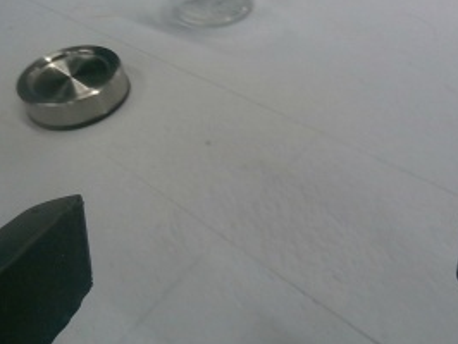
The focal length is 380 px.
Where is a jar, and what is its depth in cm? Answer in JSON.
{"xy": [209, 2], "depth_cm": 32.9}
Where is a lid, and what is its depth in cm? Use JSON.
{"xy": [71, 83], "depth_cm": 25.2}
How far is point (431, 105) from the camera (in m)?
0.242
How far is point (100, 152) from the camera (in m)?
0.233
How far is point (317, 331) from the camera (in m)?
0.157
